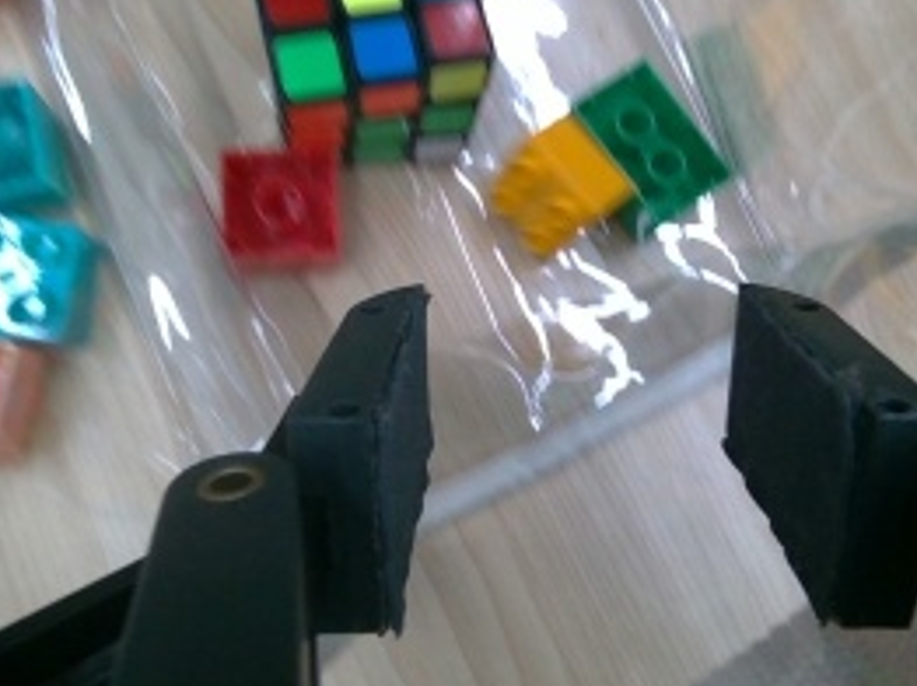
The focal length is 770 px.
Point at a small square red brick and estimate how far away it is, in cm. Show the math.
Position in the image: (285, 204)
Edge pixels: (222, 211), (337, 211)
Span in pixels = 337 - 222 = 115 px
Real span: about 3.1 cm
Depth = focal length * real span / span in pixels = 770 * 3.1 / 115 = 20.8 cm
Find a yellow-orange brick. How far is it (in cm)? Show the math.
Position in the image: (565, 183)
Edge pixels: (523, 147), (586, 226)
Span in pixels = sqrt((586 - 523)^2 + (226 - 147)^2) = 101 px
Real span: about 2.9 cm
Depth = focal length * real span / span in pixels = 770 * 2.9 / 101 = 22.1 cm
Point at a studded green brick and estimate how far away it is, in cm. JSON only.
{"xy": [652, 134], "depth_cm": 23.6}
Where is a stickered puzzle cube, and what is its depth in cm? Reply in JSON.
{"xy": [365, 19], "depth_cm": 18.9}
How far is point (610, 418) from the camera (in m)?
0.236
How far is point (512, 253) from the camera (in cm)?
24.5
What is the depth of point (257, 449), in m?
0.218
